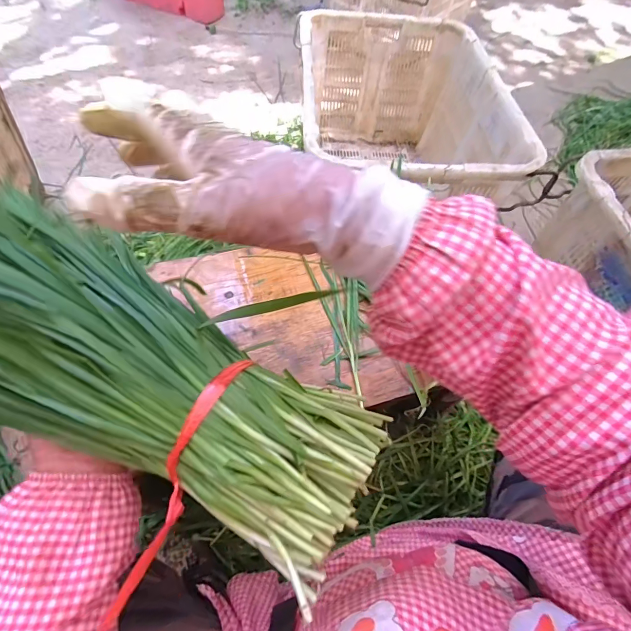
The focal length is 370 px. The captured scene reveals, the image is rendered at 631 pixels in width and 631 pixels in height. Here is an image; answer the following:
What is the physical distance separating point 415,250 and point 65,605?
0.286 metres

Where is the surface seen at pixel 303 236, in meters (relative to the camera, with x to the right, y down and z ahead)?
(-0.006, -0.037, 0.176)

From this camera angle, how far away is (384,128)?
47.03 inches

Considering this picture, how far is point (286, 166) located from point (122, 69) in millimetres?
1513

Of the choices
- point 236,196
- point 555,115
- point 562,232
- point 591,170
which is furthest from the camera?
point 555,115

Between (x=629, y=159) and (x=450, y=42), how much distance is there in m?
0.582

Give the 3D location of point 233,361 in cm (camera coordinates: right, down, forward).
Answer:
(-5.8, 3.2, 26.0)

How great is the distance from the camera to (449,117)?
3.440 feet

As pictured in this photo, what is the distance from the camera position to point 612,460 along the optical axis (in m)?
0.176

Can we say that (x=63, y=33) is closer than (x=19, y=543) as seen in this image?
No

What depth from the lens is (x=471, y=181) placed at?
2.271 feet

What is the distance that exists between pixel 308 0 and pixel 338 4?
1.359 ft

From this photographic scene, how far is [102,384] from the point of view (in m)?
0.229

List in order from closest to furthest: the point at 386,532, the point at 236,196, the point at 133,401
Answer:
1. the point at 236,196
2. the point at 133,401
3. the point at 386,532

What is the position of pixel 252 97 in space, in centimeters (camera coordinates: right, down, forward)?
(-22.0, -76.0, 127.5)

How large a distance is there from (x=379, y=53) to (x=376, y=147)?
0.834 ft

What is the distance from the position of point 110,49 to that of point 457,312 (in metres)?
1.702

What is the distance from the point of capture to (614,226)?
63.1cm

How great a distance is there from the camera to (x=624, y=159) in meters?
0.701

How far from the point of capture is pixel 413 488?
2.000 ft

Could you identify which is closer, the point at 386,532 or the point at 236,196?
the point at 236,196

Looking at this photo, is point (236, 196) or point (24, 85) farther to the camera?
point (24, 85)

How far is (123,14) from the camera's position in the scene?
4.667 feet
